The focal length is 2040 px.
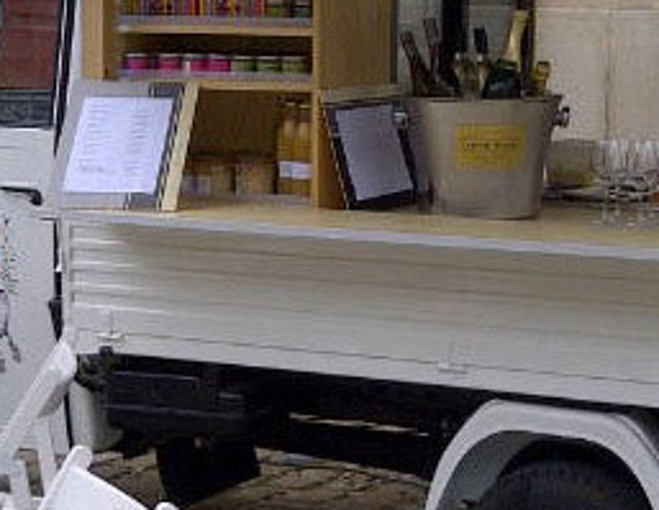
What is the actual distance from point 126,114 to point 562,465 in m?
1.63

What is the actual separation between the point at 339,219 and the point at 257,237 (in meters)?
0.23

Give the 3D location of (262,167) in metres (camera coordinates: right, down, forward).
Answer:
(-0.20, -0.26, 6.03)

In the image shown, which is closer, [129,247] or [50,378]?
[50,378]

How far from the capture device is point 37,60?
20.8 feet

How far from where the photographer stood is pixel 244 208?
571 cm

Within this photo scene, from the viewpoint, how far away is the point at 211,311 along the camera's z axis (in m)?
5.67

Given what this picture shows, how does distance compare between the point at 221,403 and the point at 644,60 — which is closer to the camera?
the point at 221,403

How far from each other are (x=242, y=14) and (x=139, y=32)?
14.1 inches

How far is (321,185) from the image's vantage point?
225 inches

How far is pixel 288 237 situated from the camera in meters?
5.41

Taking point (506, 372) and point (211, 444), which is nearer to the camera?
point (506, 372)

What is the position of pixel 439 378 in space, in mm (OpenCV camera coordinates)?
(288, 321, 5318)

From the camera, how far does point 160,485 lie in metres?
7.00

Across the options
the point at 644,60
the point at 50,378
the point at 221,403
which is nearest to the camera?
the point at 50,378

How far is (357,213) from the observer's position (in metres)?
5.58

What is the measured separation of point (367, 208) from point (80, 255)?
0.83 meters

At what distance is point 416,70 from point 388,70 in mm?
187

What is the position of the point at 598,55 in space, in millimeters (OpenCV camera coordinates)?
(1152, -856, 8653)

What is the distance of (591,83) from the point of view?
867 cm

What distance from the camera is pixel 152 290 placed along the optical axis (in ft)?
18.8

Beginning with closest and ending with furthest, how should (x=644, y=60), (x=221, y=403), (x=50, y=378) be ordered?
(x=50, y=378), (x=221, y=403), (x=644, y=60)

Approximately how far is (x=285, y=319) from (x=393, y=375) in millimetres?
355
